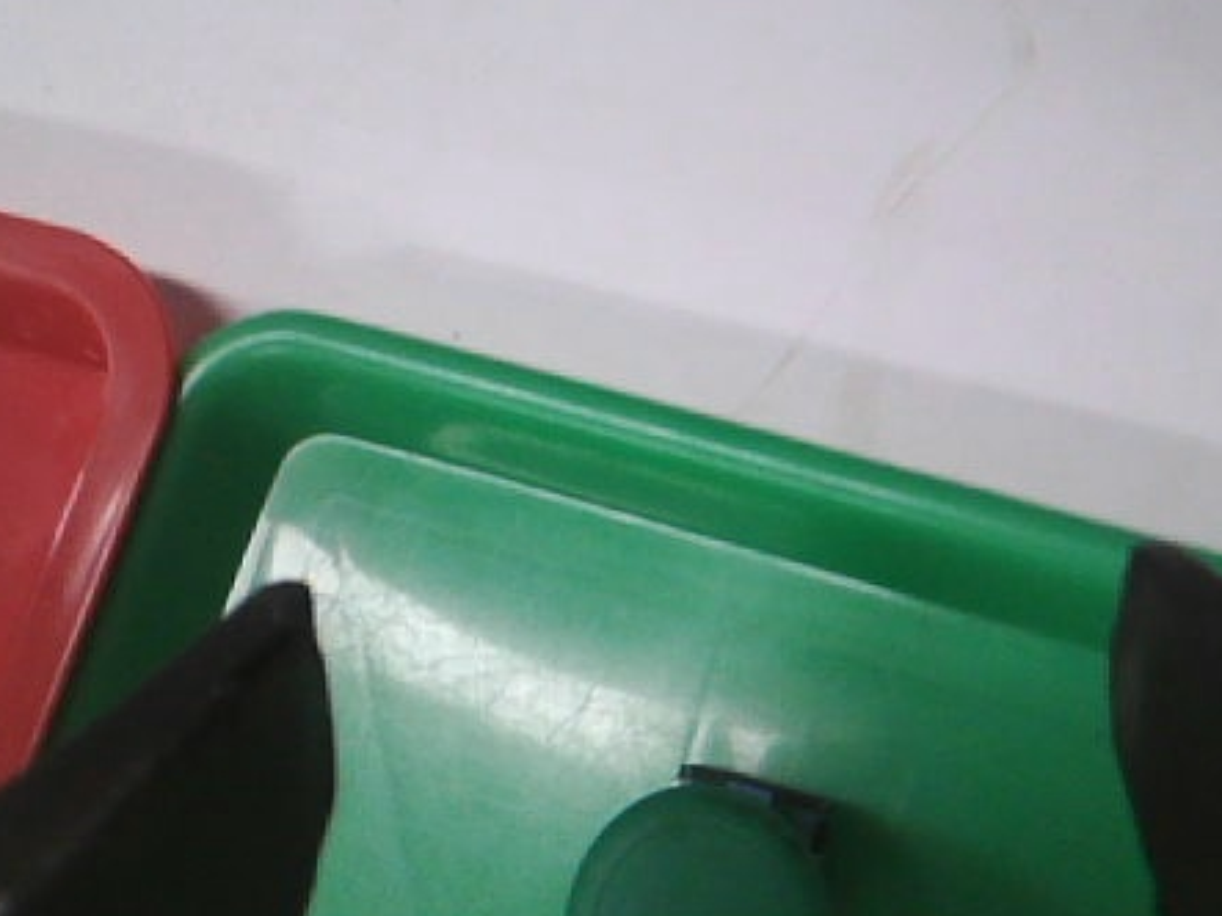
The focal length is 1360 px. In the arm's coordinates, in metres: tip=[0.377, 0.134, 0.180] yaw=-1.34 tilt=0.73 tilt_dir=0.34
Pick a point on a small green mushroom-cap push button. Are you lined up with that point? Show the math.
Small green mushroom-cap push button: at (699, 887)
Where the gripper would land if lowered straight down: (822, 749)
Offset right in the picture: about -0.015 m
Offset up in the picture: about -0.020 m
Picture right, in the arm's axes = (cos(yaw), sin(yaw)) = (cos(-1.34), sin(-1.34)) = (0.229, -0.973)
Picture up, in the arm's axes = (-sin(yaw), cos(yaw)) = (0.973, 0.229)
Move = offset right * picture right + offset up * picture up = -0.015 * (0.229, -0.973) + (-0.020) * (0.973, 0.229) = (-0.023, 0.010) m
Target = tip + move = (0.377, 0.134) + (-0.023, 0.010) = (0.354, 0.144) m
Length of the move = sqrt((-0.023)^2 + 0.010^2) = 0.025 m
Lined up (within 0.02 m)? 0.025 >= 0.02, so no
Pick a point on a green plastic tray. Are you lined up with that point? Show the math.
Green plastic tray: at (583, 589)
Where the gripper would land if lowered straight down: (822, 749)
Offset right in the picture: about -0.048 m
Offset up in the picture: about 0.033 m
Picture right, in the arm's axes = (cos(yaw), sin(yaw)) = (cos(-1.34), sin(-1.34)) = (0.229, -0.973)
Picture up, in the arm's axes = (-sin(yaw), cos(yaw)) = (0.973, 0.229)
Move = offset right * picture right + offset up * picture up = -0.048 * (0.229, -0.973) + 0.033 * (0.973, 0.229) = (0.021, 0.054) m
Target = tip + move = (0.377, 0.134) + (0.021, 0.054) = (0.398, 0.188) m
Length of the move = sqrt(0.021^2 + 0.054^2) = 0.058 m
Lined up (within 0.02 m)? 0.058 >= 0.02, so no
